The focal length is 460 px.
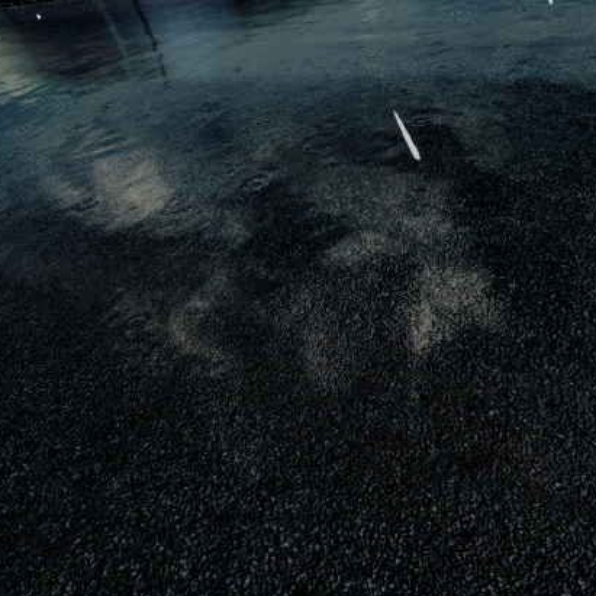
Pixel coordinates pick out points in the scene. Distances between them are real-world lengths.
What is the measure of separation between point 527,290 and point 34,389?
6.08 ft

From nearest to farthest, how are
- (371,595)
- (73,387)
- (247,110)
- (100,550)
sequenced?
(371,595) < (100,550) < (73,387) < (247,110)

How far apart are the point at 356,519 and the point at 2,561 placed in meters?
0.97

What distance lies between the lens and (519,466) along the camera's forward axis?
1.16 meters

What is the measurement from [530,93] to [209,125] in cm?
232

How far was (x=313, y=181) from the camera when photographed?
2.57 metres

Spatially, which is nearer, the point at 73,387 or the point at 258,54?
the point at 73,387

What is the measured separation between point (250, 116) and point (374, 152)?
1.34m

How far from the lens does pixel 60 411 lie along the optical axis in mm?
1773

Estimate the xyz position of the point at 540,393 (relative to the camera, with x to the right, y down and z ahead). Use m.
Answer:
(0.71, 0.28, 1.28)

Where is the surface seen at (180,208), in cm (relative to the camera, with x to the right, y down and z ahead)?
(-64, -51, 271)

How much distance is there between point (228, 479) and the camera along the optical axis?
4.54 ft

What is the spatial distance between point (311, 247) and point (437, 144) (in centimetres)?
107

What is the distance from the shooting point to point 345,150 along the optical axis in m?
2.77

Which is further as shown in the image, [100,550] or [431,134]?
[431,134]

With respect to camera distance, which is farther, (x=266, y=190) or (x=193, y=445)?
(x=266, y=190)

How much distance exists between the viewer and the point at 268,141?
3138 mm

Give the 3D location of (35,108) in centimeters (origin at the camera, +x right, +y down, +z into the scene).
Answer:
(-270, -201, 521)

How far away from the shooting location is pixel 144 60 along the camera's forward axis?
19.4ft

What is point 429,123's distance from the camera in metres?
2.76

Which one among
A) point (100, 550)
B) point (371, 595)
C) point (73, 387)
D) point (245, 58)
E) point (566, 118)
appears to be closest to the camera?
point (371, 595)

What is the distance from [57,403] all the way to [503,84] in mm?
3112

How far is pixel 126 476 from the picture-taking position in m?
1.49
